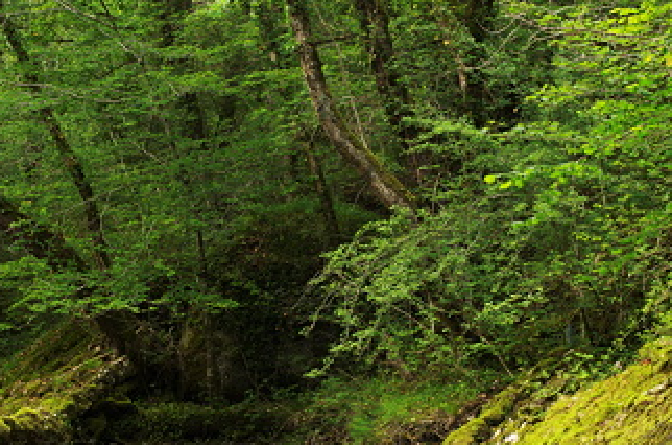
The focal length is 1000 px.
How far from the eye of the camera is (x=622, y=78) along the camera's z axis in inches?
271

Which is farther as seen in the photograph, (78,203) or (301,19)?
(78,203)

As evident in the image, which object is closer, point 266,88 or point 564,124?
point 564,124

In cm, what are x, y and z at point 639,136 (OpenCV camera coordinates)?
(228, -64, 752)

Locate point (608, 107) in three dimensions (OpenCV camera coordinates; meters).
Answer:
(1.77, -0.75, 6.53)

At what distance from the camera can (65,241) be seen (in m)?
18.1

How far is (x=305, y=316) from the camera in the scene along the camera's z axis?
57.8ft

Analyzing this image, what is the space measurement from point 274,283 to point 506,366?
7.03 metres

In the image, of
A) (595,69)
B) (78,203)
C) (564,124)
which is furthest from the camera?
(78,203)

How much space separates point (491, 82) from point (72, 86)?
7675 millimetres

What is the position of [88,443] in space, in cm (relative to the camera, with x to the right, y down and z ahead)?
(-424, 380, 1705)

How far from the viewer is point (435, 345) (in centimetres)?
1441

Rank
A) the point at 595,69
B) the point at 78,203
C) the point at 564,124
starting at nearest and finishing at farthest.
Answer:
the point at 595,69 < the point at 564,124 < the point at 78,203

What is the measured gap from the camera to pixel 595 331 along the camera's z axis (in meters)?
12.7

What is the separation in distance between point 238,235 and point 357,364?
12.2 feet

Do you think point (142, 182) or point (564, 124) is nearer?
point (564, 124)

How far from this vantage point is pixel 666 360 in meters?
8.98

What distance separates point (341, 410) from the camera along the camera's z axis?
56.0 ft

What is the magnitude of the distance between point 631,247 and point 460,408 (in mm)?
4950

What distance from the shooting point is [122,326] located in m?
18.6

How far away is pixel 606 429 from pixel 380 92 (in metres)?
8.17

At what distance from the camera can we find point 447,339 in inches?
563

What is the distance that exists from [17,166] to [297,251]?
5780mm
